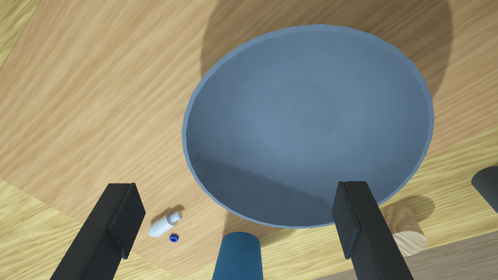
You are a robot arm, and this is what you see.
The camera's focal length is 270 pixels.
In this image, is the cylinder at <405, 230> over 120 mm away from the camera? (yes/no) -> yes
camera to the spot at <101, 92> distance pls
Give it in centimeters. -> 22.6 cm
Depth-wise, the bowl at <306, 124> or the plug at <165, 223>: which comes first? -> the bowl
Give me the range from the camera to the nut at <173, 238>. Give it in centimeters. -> 33.5 cm
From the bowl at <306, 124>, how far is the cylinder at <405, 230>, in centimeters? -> 14.8 cm
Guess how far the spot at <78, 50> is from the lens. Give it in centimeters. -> 20.6 cm
